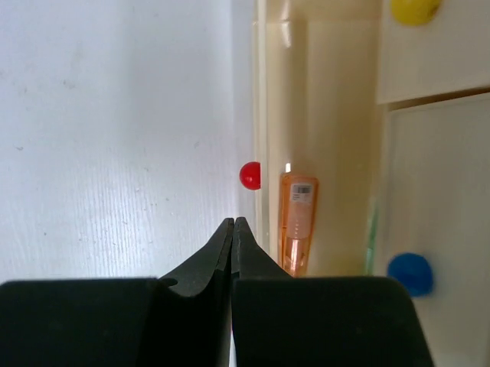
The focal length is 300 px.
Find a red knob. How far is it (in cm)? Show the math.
Position in the image: (249, 175)
Opposite edges: (250, 162), (250, 189)
Span in pixels = 189 − 162 = 27 px
True span ≈ 1.8 cm
Distance from the camera = focal length × true span / span in pixels = 300 × 1.8 / 27 = 20.0 cm
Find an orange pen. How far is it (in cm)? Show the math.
Position in the image: (298, 222)
Opposite edges: (280, 223), (313, 225)
Span in pixels = √((313 − 280)² + (225 − 223)²) = 33 px
True span ≈ 2.6 cm
Distance from the camera = focal length × true span / span in pixels = 300 × 2.6 / 33 = 23.6 cm
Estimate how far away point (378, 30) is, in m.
0.222
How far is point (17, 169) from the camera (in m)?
0.238
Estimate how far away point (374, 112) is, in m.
0.232
